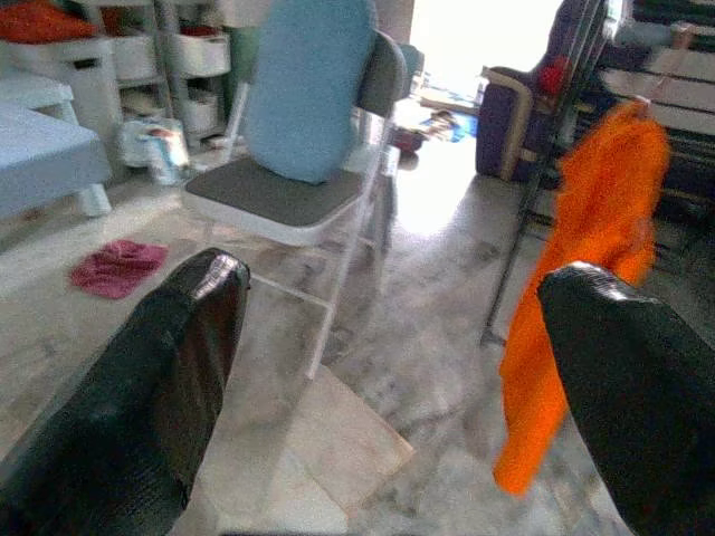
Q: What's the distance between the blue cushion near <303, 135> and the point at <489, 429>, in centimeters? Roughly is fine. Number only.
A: 81
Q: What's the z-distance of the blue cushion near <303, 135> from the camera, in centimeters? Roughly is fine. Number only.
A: 106
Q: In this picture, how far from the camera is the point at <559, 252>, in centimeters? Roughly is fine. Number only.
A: 72
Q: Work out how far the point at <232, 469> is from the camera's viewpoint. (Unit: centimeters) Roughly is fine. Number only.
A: 94
